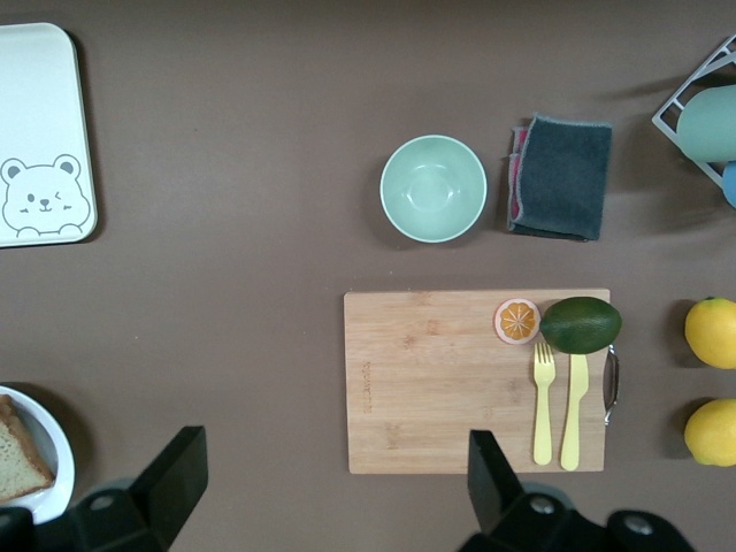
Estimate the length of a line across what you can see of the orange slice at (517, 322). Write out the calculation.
Real span ≈ 5.7 cm
Edges: (517, 298), (517, 344)
Span in pixels = 344 - 298 = 46 px
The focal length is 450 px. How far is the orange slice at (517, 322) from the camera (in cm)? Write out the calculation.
Distance = focal length · real span / span in pixels = 450 · 5.7 / 46 = 55.8 cm
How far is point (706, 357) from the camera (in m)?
0.527
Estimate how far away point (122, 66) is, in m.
0.553
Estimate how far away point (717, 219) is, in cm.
54.6
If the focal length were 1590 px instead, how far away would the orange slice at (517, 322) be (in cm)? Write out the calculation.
Distance = focal length · real span / span in pixels = 1590 · 5.7 / 46 = 197.0 cm
